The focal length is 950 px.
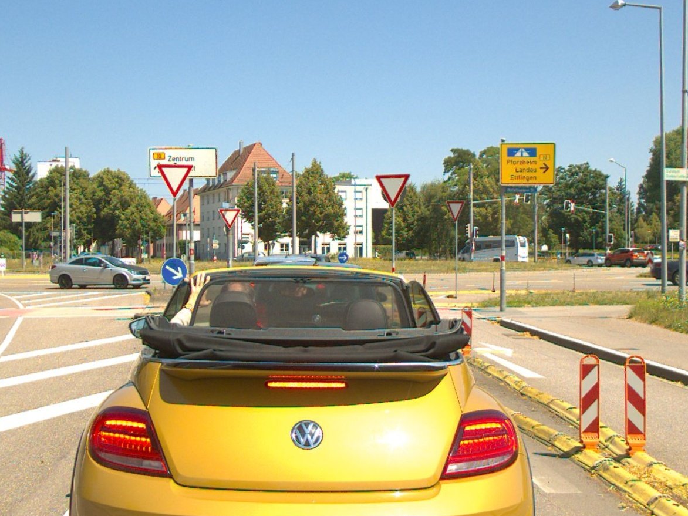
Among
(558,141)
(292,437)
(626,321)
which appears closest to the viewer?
(292,437)

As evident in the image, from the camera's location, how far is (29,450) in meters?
7.26

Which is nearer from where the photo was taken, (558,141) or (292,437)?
(292,437)

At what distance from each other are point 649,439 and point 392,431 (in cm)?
537

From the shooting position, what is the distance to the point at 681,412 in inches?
377

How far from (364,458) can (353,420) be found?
0.53ft

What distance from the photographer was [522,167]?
1022 inches

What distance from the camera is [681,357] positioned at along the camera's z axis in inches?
534

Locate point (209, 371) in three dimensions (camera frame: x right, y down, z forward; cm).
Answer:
(-48, 38, 335)

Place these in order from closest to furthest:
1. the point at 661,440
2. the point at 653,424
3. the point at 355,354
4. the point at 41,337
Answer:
the point at 355,354, the point at 661,440, the point at 653,424, the point at 41,337

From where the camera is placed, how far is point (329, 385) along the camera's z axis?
352cm

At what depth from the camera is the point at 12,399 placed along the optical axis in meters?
10.0

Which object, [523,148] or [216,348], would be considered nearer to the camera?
[216,348]

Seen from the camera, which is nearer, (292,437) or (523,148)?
(292,437)

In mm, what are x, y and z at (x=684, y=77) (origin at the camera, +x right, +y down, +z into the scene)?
(7494, -3783, 21147)

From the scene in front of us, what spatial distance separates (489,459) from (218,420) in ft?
3.30

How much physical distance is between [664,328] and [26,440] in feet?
43.9

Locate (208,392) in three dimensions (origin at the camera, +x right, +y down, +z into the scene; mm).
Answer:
(-493, 462, 3415)

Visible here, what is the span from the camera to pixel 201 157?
25325mm

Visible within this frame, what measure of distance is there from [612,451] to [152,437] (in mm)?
4882

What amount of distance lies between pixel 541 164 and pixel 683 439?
18.3 m

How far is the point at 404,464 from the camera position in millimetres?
3292

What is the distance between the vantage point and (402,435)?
3334 mm
